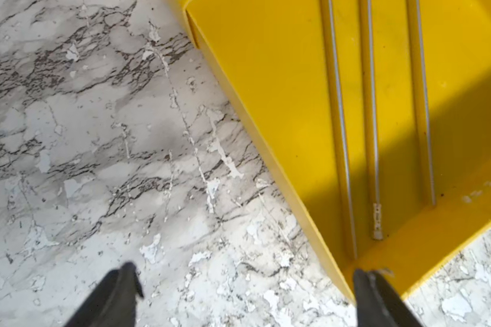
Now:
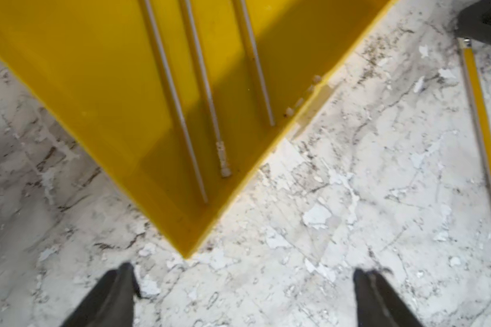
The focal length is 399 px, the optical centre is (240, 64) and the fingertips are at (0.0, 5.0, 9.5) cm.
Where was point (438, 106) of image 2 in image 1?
out of view
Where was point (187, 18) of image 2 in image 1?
[366, 75]
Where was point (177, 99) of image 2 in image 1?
[345, 151]
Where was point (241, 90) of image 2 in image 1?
[406, 160]
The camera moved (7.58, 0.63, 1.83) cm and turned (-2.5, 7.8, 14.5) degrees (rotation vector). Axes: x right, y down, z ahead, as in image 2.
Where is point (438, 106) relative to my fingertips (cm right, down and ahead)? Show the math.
Match in image 1: out of view, so can't triangulate
Depth ≈ 25.6 cm
Right of the camera ≈ 12.7 cm
Down from the camera ≈ 2.5 cm
Offset = (right, down, depth) − fingertips = (12.7, 2.5, 25.6) − (0.0, 5.0, 9.5) = (12.7, -2.5, 16.1) cm
Between the fingers? no
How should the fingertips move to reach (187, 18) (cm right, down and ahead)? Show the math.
Match in image 1: (366, 75)
Lens distortion: small
With the camera's turn undone = (366, 75) rotated by (2.5, -7.8, -14.5) degrees = (306, 33)
Parallax in x = 306 − 187 = 119 px
Pixels from centre = 306 − 240 = 66 px
Depth = (focal length × move right − pixels from centre × move ahead) / parallax = (399 × 7.58 − 66 × 1.83) / 119 = (3024.42 − 120.78) / 119 = 2903.64 / 119 = 24.4 cm
Right of the camera = (x − centre x) × depth / focal length = (187 − 240) × 24.4 / 399 = -3.2 cm
Down from the camera = (y − centre y) × depth / focal length = (18 − 64) × 24.4 / 399 = -2.8 cm
Offset = (right, down, depth) − fingertips = (-3.2, -2.8, 24.4) − (0.0, 5.0, 9.5) = (-3.2, -7.8, 14.9) cm
Between the fingers? no
